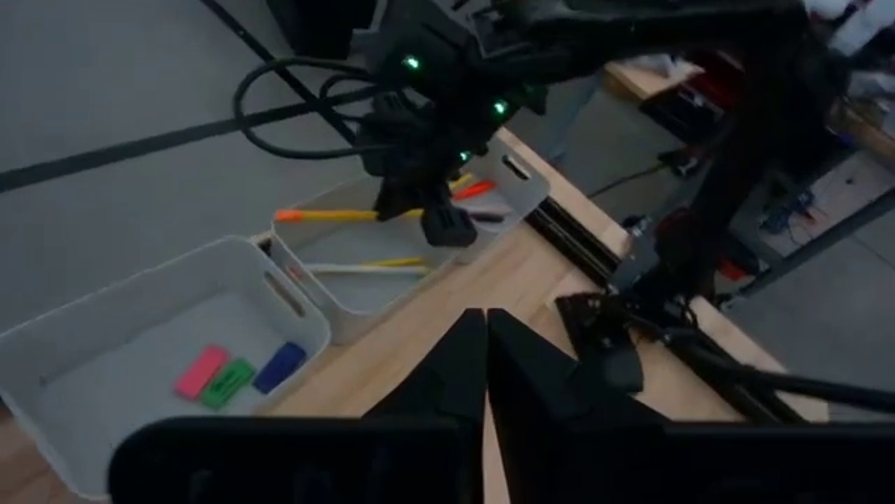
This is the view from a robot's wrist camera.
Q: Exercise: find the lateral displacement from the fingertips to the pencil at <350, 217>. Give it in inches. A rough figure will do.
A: Left 5 inches.
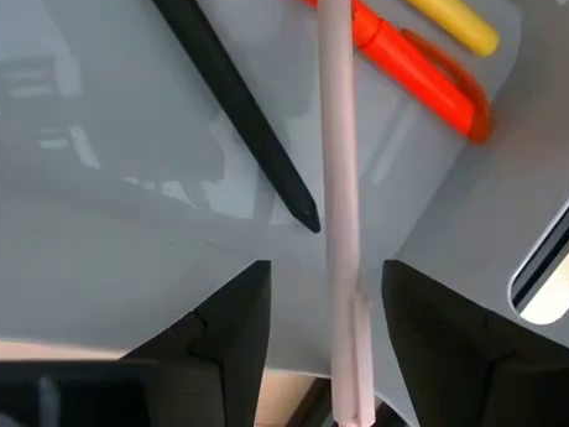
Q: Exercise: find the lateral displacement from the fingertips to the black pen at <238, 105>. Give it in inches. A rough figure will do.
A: Left 1 inch.
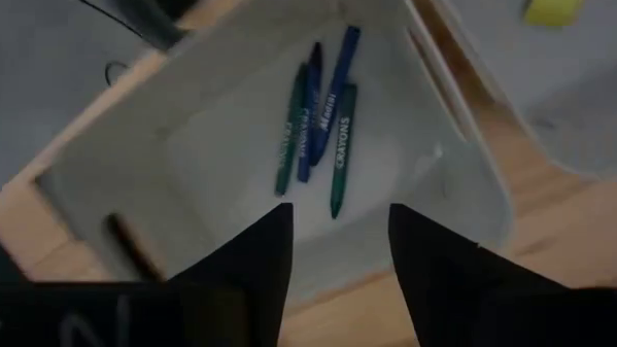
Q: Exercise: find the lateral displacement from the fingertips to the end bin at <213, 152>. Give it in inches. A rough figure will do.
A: Left 3 inches.
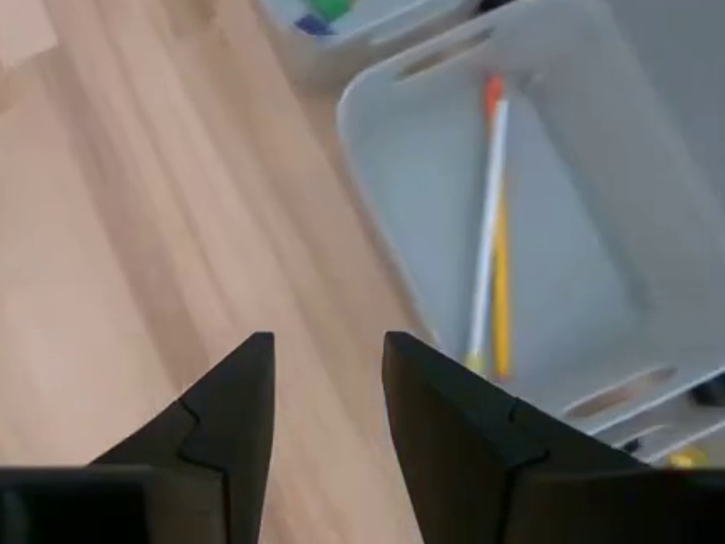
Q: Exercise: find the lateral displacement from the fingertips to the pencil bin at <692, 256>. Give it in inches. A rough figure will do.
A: Right 8 inches.
